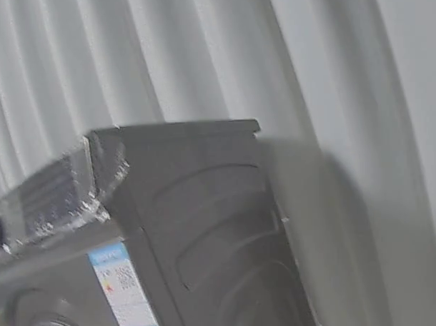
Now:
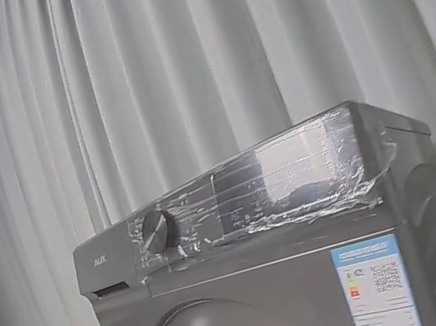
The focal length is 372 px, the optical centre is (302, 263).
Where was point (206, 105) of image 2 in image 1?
[89, 92]
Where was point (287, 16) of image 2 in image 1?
[151, 10]
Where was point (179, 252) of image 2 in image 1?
[6, 249]
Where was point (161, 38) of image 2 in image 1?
[51, 26]
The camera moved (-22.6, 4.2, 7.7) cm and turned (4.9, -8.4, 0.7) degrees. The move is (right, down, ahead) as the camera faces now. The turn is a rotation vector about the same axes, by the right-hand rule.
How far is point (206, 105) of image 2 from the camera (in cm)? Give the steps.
Match in image 1: (89, 92)
Lens distortion: too large to triangulate
Depth by eye ≈ 105.4 cm
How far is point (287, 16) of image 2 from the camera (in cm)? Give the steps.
Match in image 1: (151, 10)
Lens distortion: too large to triangulate
Depth by eye ≈ 80.1 cm
